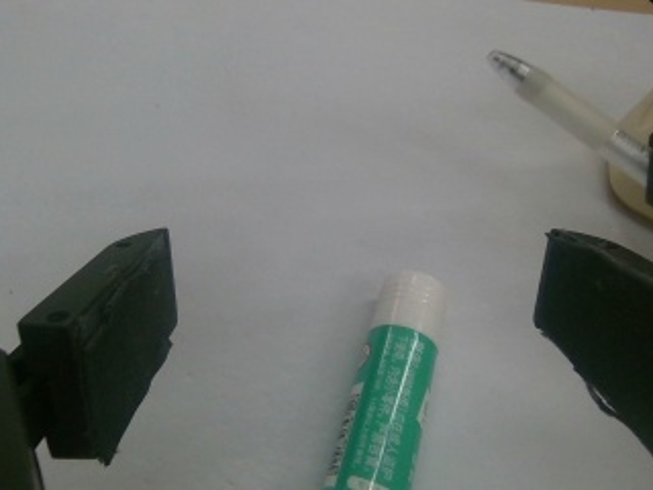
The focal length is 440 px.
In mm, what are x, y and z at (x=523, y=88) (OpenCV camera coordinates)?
(76, -60, 172)

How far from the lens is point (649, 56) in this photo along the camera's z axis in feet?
1.422

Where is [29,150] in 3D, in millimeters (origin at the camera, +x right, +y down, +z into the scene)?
(-123, -39, 177)

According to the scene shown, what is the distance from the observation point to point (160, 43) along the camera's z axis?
23.6 cm

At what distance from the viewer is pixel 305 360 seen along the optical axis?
0.162m

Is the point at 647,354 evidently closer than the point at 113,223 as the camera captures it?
Yes

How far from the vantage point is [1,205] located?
160 millimetres

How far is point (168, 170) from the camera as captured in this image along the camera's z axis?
0.627 feet

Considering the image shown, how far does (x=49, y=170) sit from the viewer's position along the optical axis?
17.4 cm

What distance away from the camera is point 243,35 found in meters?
0.262

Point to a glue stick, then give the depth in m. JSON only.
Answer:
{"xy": [388, 390], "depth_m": 0.138}

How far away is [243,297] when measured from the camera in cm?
16.8

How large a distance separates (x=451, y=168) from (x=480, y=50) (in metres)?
0.149

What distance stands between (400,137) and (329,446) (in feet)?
0.552

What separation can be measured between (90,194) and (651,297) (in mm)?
181

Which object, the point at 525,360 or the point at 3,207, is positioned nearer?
the point at 3,207

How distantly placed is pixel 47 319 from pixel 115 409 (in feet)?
0.063

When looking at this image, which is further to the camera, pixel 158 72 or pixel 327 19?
pixel 327 19
